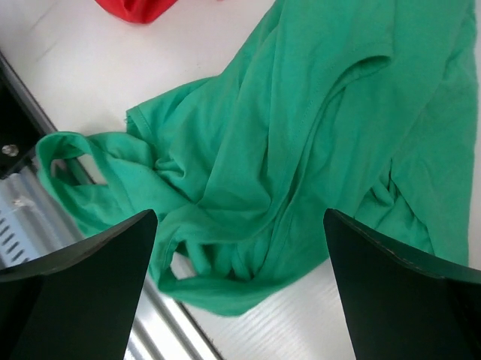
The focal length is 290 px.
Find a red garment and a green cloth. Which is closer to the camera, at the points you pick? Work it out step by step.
Red garment: at (140, 11), depth ≈ 29.8 cm
Green cloth: at (341, 109), depth ≈ 21.7 cm
Comparison: 21.7 < 29.8
Answer: green cloth
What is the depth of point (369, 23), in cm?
19.5
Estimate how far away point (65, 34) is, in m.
0.333
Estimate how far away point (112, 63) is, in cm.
31.4
